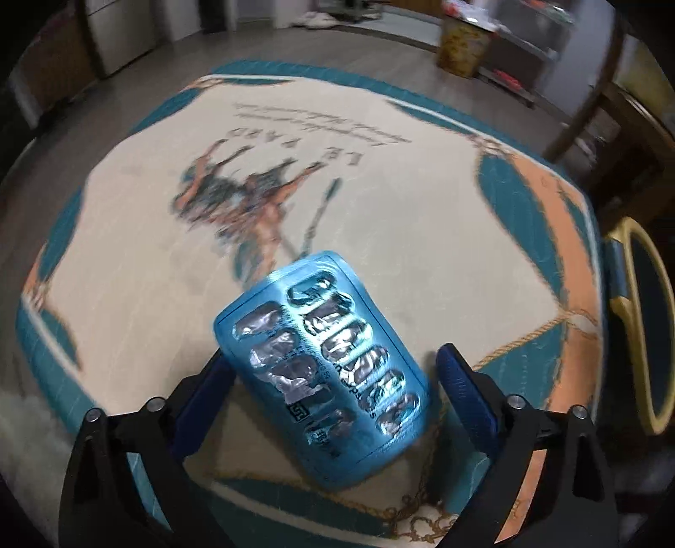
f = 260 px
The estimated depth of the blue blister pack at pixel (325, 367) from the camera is 9.9 cm.
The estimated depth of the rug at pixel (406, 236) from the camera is 15.2 cm.
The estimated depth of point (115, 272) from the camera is 12.8 cm.
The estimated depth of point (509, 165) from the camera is 18.8 cm.
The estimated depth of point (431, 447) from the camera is 10.2 cm.
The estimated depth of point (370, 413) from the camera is 9.7 cm.
